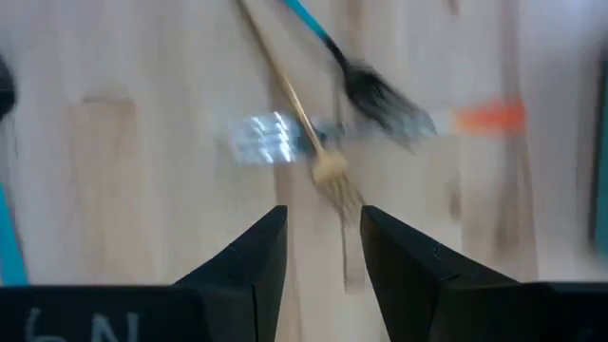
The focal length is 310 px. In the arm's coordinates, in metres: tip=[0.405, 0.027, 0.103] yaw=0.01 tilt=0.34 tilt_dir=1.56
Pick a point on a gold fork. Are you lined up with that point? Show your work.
Gold fork: pixel (327, 171)
Where the gripper would land: (316, 192)
Error right in the image ≈ 0.007 m
Error up in the image ≈ 0.015 m
Image right, in the arm's axes = (cos(yaw), sin(yaw)) = (cos(0.01), sin(0.01)) = (1.000, 0.010)
Image up, in the arm's axes = (-sin(yaw), cos(yaw)) = (-0.010, 1.000)
Move = error right * image right + error up * image up = 0.007 * (1.000, 0.010) + 0.015 * (-0.010, 1.000) = (0.007, 0.015) m
Goal = tip + move = (0.405, 0.027) + (0.007, 0.015) = (0.412, 0.042) m
Distance to move = sqrt(0.007^2 + 0.015^2) = 0.017 m
Lined up (within 0.02 m)? 0.017 < 0.02, so yes
